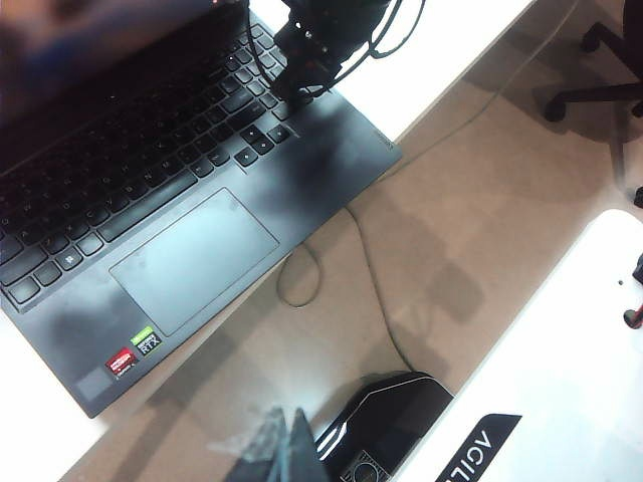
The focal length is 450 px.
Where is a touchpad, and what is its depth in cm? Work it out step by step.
Position in the image: (175, 275)
Edges: (138, 304), (250, 213)
Apparent size = √((250 − 138)² + (304 − 213)²) = 144 px
Physical size ≈ 12.0 cm
Distance from the camera = focal length × physical size / apparent size = 450 × 12.0 / 144 = 37.5 cm
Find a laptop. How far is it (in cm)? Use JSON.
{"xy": [162, 180], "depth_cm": 41.2}
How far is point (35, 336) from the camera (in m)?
0.351
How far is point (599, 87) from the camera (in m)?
1.482
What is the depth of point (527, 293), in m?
1.301
